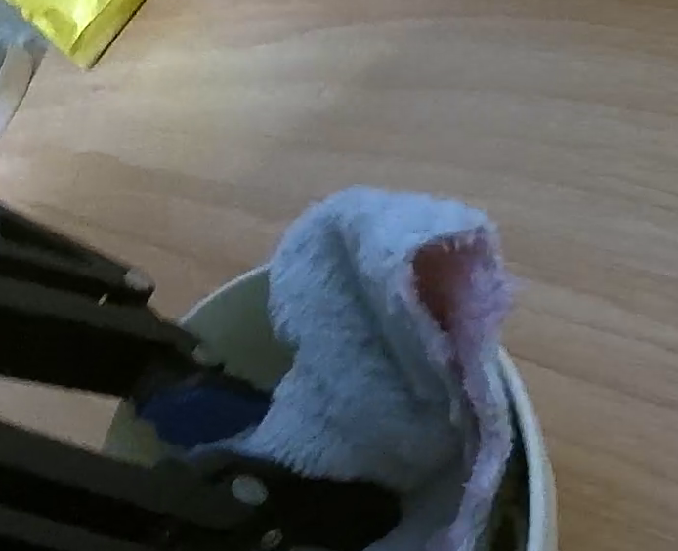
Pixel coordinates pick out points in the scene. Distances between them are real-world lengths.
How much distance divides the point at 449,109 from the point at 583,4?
6.9 cm

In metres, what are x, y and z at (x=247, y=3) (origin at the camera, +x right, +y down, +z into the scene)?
(-0.057, -0.157, 0.400)

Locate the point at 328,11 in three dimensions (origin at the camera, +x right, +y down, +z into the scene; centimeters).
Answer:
(-1.0, -13.2, 35.1)

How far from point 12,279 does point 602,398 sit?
15.1 cm

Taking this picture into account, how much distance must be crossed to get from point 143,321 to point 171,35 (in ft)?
1.08

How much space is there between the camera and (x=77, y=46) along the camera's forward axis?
461 mm

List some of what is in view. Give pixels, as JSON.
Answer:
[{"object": "pale cream bowl", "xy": [530, 518]}]

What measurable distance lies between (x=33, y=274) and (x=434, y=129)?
0.545ft

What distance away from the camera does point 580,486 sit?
0.18 m

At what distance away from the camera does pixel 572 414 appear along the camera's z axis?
7.62 inches

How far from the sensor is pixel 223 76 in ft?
1.22

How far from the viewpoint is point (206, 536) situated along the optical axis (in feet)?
0.35

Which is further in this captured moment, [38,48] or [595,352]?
[38,48]

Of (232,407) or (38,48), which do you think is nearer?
(232,407)

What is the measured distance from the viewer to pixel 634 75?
0.24 m

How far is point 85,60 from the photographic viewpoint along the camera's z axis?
471mm

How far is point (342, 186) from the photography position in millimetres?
284

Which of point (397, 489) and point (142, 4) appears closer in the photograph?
point (397, 489)
